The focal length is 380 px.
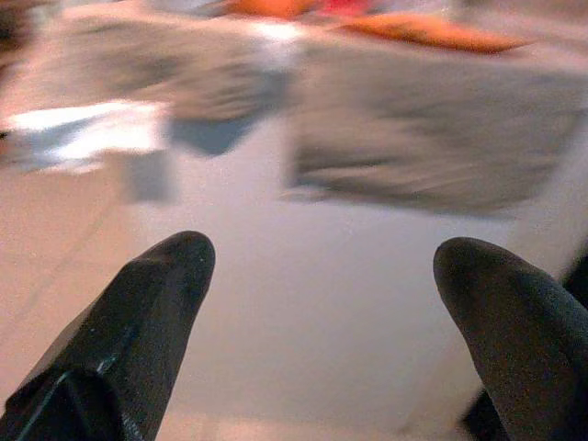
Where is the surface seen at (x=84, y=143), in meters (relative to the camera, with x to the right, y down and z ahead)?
(-0.239, -0.084, 0.408)

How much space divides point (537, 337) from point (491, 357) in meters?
0.017

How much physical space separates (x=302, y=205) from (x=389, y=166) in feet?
0.402

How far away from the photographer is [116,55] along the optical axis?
1.235 feet

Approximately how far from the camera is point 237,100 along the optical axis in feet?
1.343

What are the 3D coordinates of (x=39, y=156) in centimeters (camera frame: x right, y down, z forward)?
(-27.8, -6.7, 39.1)

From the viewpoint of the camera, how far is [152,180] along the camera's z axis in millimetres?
476

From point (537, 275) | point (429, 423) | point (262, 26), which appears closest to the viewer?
point (537, 275)

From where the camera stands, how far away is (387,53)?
0.387 meters

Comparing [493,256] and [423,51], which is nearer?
[493,256]

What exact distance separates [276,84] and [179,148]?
14.3 cm

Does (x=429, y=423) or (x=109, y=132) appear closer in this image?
(x=109, y=132)

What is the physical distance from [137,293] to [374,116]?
392 mm

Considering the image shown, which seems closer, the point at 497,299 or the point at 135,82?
the point at 497,299

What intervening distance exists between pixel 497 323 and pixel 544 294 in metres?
0.012

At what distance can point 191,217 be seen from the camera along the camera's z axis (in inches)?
20.04

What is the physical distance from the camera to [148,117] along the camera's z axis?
1.346ft

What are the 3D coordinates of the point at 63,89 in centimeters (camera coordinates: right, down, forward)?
(-25.0, -13.7, 38.8)

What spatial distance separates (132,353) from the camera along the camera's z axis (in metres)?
0.061

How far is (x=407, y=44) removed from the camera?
0.385 meters

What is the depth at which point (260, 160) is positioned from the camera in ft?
1.509

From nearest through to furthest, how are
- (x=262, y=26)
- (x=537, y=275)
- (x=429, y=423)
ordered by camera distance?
1. (x=537, y=275)
2. (x=262, y=26)
3. (x=429, y=423)

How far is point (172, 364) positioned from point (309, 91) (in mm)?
367
